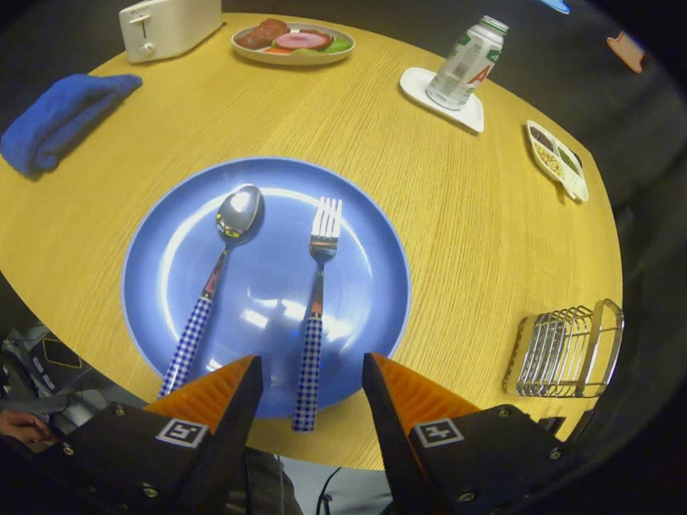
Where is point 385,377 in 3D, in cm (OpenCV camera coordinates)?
(2.1, 6.6, 12.2)

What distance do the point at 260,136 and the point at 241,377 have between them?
24.8 centimetres

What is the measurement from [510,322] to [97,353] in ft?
1.278

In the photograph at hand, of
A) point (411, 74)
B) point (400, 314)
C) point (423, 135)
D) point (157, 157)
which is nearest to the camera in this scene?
point (400, 314)

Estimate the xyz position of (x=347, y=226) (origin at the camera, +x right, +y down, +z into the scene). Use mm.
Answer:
(4, -29, 223)

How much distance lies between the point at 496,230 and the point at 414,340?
0.170 metres

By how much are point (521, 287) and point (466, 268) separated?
84 millimetres

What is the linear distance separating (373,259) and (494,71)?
0.628 meters

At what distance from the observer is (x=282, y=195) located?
0.220 meters

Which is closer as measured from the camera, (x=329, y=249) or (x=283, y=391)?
(x=283, y=391)

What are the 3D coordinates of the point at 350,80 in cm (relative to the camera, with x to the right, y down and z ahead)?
(1.6, -27.9, 31.1)

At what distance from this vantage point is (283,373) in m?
0.174

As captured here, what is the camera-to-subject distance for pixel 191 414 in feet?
0.255

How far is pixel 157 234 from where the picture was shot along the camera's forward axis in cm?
17.4

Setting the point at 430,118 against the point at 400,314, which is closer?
the point at 400,314

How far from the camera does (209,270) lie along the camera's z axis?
0.189 meters

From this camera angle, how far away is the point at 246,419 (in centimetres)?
10.1

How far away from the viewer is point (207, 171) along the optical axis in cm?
18.5

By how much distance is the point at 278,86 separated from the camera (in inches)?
11.08

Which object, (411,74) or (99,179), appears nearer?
(99,179)

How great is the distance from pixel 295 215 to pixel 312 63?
27.8cm

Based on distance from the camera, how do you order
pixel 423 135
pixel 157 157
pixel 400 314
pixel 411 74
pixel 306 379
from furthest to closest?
pixel 411 74 > pixel 423 135 > pixel 157 157 > pixel 400 314 > pixel 306 379

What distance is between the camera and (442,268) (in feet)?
0.797
